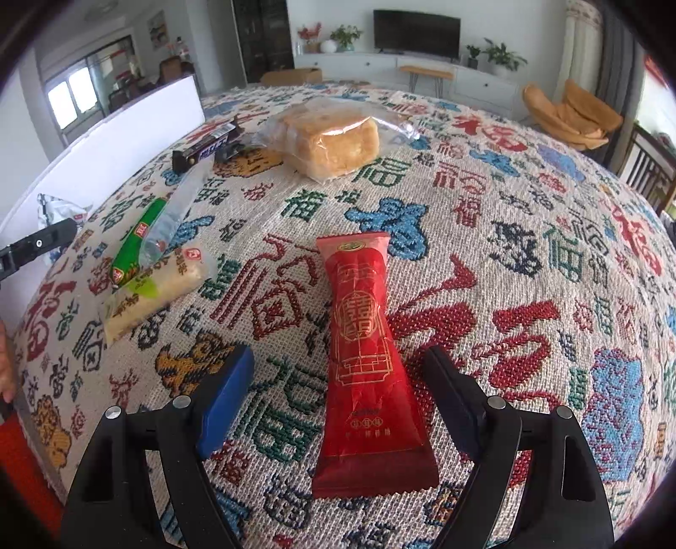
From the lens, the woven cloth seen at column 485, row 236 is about 15.6 cm away.
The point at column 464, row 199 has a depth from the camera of 17.4 cm.
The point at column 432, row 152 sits 23.3 cm from the camera.
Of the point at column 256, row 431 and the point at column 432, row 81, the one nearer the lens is the point at column 256, row 431.
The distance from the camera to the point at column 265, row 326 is 13.1 cm.
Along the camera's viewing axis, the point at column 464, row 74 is 162.1 cm out.
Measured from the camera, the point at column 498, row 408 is 6.3 cm away.
